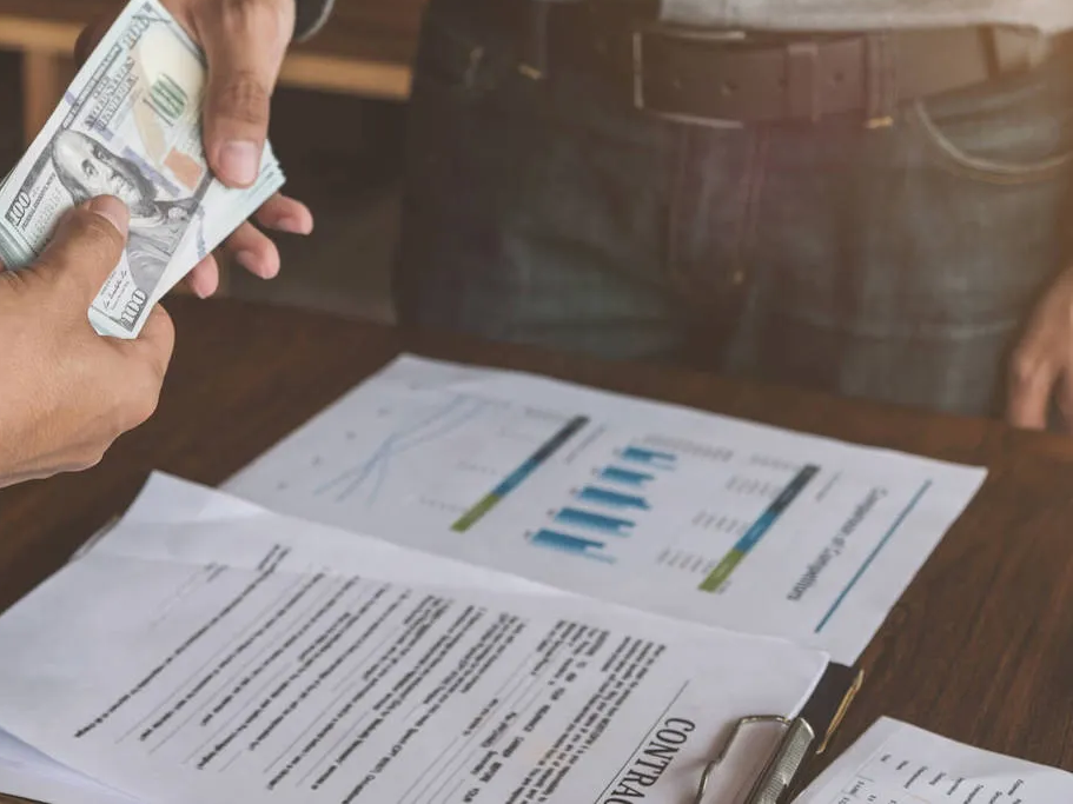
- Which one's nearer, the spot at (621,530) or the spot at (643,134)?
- the spot at (621,530)
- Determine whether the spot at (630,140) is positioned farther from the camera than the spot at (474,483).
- yep
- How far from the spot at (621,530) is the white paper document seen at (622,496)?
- approx. 0.029 metres
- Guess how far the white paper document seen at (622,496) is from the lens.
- approx. 1.170 metres
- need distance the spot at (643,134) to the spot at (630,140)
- approx. 0.008 metres
